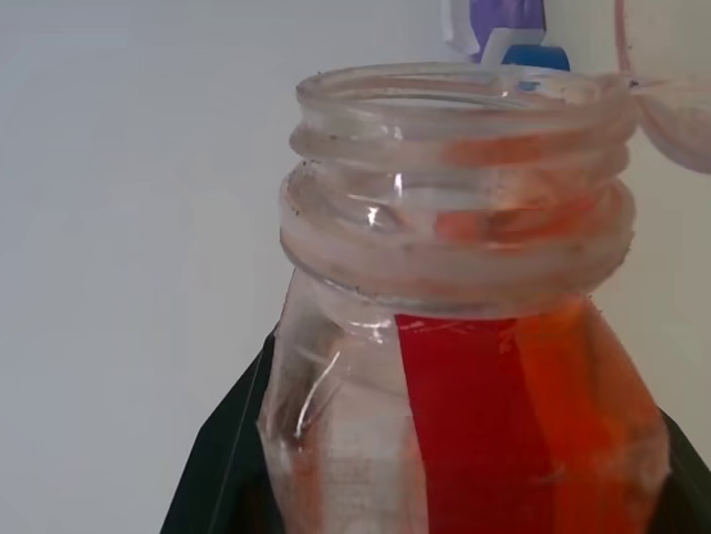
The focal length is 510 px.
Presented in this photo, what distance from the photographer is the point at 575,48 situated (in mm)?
452

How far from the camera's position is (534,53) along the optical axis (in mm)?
492

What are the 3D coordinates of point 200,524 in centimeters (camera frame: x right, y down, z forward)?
(-1.8, 3.0, 5.9)

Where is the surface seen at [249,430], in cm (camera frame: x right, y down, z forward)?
(-1.4, 2.2, 6.9)

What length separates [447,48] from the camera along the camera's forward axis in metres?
0.619

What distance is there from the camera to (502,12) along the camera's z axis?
53.6cm

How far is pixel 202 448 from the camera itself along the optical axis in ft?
0.220

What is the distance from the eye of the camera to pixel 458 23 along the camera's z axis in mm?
577

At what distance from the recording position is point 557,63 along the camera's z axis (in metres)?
0.475

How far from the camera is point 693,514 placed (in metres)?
0.063

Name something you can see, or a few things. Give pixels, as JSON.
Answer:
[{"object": "red label strip", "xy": [458, 452]}]
